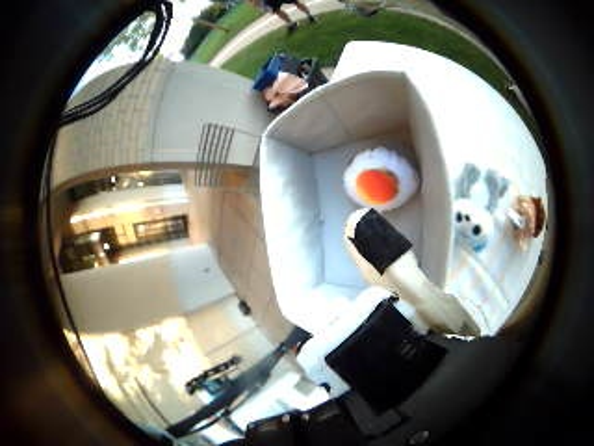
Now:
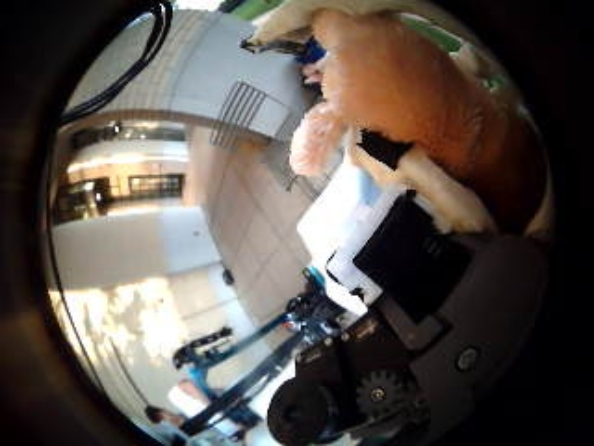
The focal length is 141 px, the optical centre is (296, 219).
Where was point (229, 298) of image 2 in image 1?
[248, 328]
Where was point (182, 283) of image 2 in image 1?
[200, 320]
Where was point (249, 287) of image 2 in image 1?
[265, 314]
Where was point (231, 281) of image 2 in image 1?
[247, 311]
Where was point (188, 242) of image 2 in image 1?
[200, 279]
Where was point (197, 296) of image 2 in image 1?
[217, 331]
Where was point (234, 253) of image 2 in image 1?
[246, 284]
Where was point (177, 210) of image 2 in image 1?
[185, 250]
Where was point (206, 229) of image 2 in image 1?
[216, 264]
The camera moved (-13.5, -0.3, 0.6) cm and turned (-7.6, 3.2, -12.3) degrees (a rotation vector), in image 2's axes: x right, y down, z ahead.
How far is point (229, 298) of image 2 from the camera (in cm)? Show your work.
Same point in image 1: (248, 328)
Lens distortion: too large to triangulate
Estimated depth ~ 258.5 cm
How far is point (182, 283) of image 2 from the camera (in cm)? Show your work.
Same point in image 1: (200, 320)
Lens distortion: too large to triangulate
Estimated depth ~ 223.5 cm
